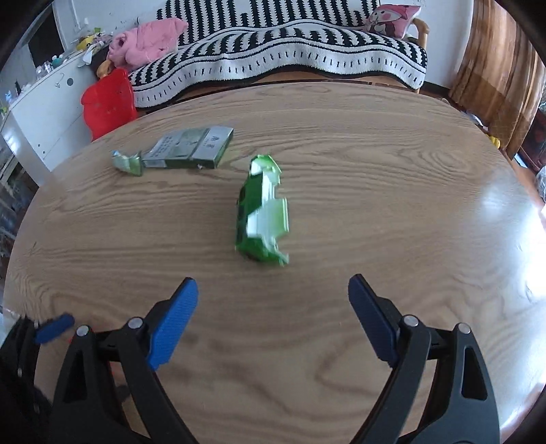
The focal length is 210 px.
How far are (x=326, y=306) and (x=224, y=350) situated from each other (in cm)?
6.9

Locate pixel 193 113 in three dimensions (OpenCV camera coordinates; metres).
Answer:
(-0.125, -0.170, 0.275)

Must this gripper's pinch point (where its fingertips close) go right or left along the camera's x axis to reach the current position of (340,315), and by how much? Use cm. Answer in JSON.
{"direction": "right", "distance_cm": 3.9}

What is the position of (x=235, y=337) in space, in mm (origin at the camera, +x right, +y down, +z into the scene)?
(-24, 70, 113)

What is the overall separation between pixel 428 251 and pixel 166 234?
211mm

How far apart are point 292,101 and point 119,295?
1.004 ft

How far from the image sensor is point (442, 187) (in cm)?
15.5

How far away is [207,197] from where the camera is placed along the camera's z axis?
0.577ft

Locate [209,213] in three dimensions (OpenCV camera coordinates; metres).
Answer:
(-0.053, -0.009, 0.166)

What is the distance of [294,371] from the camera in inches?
3.89

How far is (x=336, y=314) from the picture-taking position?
0.376ft

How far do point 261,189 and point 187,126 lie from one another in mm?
204

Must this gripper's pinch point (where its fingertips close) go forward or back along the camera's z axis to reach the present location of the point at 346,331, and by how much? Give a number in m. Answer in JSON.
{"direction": "back", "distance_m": 0.021}

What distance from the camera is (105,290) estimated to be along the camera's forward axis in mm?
136

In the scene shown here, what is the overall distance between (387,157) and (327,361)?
187mm

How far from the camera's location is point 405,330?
61 millimetres

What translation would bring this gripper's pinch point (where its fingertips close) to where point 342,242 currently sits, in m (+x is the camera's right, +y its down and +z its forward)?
(0.046, -0.024, 0.011)

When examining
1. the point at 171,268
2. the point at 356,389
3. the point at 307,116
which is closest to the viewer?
the point at 356,389

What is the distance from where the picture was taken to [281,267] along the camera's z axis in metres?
0.136

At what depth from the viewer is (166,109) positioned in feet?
1.018

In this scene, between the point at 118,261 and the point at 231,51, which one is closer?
the point at 118,261

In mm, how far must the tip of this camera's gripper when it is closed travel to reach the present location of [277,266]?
11

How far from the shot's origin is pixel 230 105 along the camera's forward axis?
270mm

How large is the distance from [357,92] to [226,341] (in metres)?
0.358

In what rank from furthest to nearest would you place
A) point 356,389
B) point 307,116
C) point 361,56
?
1. point 361,56
2. point 307,116
3. point 356,389

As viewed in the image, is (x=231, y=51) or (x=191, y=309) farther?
(x=231, y=51)

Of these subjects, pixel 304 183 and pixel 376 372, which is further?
pixel 304 183
